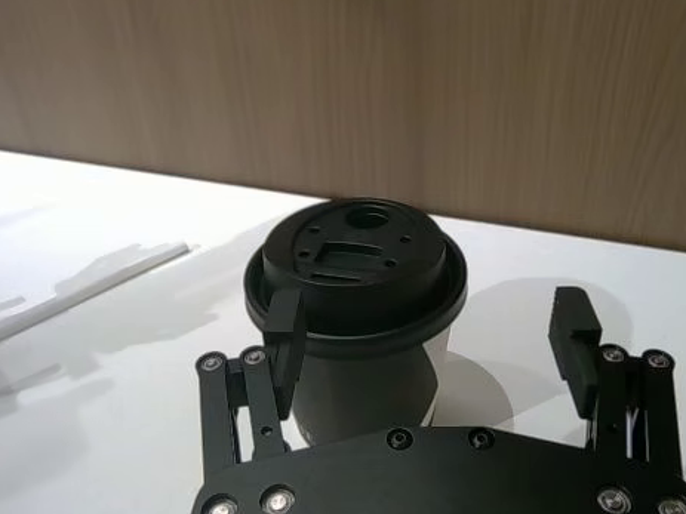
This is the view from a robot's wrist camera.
depth from camera for the straw at (76, 294)
(in mm)
Roughly 419 millimetres.
what depth is the point at (323, 342) at
(in mm)
About 212 millimetres.
Work out which of the point at (577, 222) and the point at (655, 329) is closer to the camera.
It looks like the point at (655, 329) is nearer.
For the point at (374, 212) and the point at (448, 378), whose distance to the camera is larger?
The point at (448, 378).
I'm trying to figure out if the point at (414, 102) or the point at (74, 191) is closer to the camera. Which?
That's the point at (414, 102).
